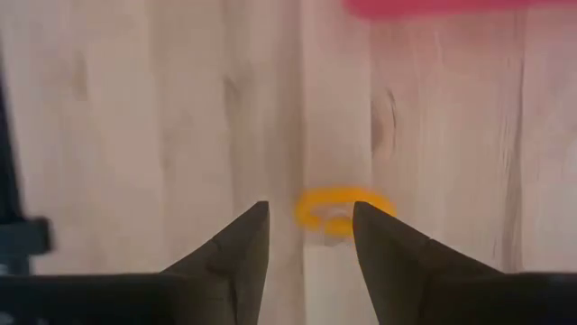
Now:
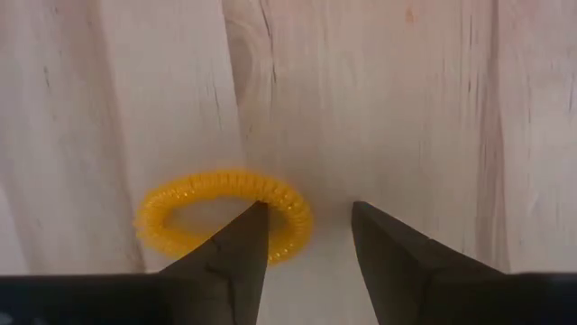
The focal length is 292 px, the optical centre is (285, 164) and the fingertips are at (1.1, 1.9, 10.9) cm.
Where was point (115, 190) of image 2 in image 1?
[296, 195]
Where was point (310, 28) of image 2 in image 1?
[417, 119]
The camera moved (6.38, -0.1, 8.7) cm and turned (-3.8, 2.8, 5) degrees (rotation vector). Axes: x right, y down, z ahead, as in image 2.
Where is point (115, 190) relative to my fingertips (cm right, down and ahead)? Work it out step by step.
Match in image 1: (296, 195)
Lens distortion: small
Without the rotation = (296, 195) rotated by (3.8, -2.8, -5) degrees = (284, 175)
Parallax in x = 284 - 115 = 169 px
Pixels from centre = 284 - 285 = -1 px
Depth = (focal length × move right - pixels from centre × move ahead) / parallax = (292 × 6.38 - (-1) × 8.7) / 169 = (1862.96 - (-8.7)) / 169 = 1871.66 / 169 = 11.1 cm
Right of the camera = (x - centre x) × depth / focal length = (115 - 285) × 11.1 / 292 = -6.5 cm
Down from the camera = (y - centre y) × depth / focal length = (190 - 164) × 11.1 / 292 = 1.0 cm
From the fingertips = (right, down, depth) - fingertips = (-6.5, 1.0, 11.1) - (1.1, 1.9, 10.9) = (-7.6, -0.9, 0.2) cm
Would closing now pinch that exact spot? no
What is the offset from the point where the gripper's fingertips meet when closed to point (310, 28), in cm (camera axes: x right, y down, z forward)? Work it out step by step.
Match in image 1: (417, 119)
Lens distortion: small
Without the rotation = (417, 119) rotated by (3.8, -2.8, -5) degrees = (397, 89)
Parallax in x = 397 - 310 = 87 px
Pixels from centre = 397 - 285 = 112 px
Depth = (focal length × move right - pixels from centre × move ahead) / parallax = (292 × 6.38 - 112 × 8.7) / 87 = (1862.96 - 974.4) / 87 = 888.56 / 87 = 10.2 cm
Right of the camera = (x - centre x) × depth / focal length = (310 - 285) × 10.2 / 292 = 0.9 cm
Down from the camera = (y - centre y) × depth / focal length = (28 - 164) × 10.2 / 292 = -4.8 cm
From the fingertips = (right, down, depth) - fingertips = (0.9, -4.8, 10.2) - (1.1, 1.9, 10.9) = (-0.2, -6.7, -0.7) cm
Would closing now pinch that exact spot? no
